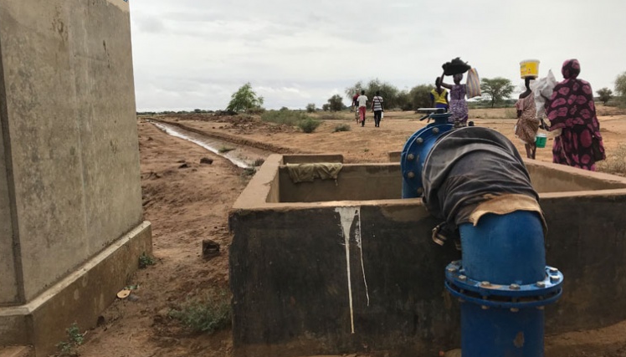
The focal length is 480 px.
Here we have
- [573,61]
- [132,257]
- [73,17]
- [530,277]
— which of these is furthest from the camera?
[573,61]

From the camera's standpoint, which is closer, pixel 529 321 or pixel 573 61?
pixel 529 321

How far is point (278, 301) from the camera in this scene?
9.81 feet

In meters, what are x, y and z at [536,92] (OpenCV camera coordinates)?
(3.06, -1.18, 6.64)

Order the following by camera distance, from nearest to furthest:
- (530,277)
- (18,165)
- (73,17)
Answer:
1. (530,277)
2. (18,165)
3. (73,17)

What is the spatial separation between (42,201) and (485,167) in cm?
277

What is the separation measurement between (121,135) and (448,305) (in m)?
3.39

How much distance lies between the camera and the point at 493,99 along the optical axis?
62867 millimetres

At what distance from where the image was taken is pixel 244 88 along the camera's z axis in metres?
63.1

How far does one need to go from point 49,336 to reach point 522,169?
3144 mm

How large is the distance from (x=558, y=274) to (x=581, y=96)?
4.24 m

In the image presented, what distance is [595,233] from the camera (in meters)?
3.16

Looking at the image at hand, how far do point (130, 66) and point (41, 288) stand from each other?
263cm

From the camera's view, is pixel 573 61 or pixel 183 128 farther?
pixel 183 128

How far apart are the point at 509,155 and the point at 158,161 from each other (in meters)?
13.8

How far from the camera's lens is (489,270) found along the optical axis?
2149 millimetres

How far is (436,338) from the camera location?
10.1 ft

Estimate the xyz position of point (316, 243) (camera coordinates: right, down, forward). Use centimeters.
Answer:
(2, 40, 297)

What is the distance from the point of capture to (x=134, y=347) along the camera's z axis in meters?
3.53

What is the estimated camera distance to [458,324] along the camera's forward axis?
10.1 ft

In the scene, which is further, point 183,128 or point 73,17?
point 183,128

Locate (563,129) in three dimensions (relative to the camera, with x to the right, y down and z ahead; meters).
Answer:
(3.06, -0.60, 5.90)

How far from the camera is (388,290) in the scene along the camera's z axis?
3024 mm
